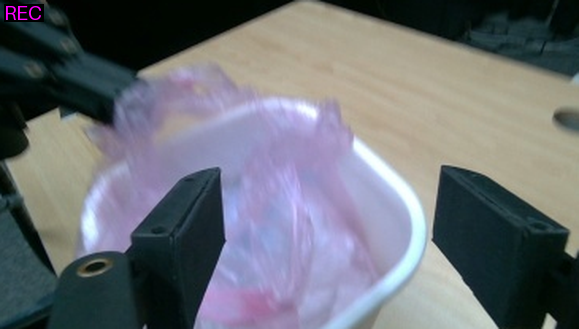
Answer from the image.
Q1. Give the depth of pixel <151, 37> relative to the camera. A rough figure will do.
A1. About 43 inches.

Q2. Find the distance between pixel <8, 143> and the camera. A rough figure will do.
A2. About 8 inches.

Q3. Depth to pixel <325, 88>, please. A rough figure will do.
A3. About 19 inches.

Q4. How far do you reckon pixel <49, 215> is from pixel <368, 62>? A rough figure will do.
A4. About 18 inches.

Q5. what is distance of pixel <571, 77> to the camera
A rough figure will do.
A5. About 60 inches.

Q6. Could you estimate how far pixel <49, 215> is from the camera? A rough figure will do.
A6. About 15 inches.

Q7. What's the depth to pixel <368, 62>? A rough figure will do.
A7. About 21 inches.

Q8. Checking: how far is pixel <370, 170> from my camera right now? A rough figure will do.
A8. About 7 inches.

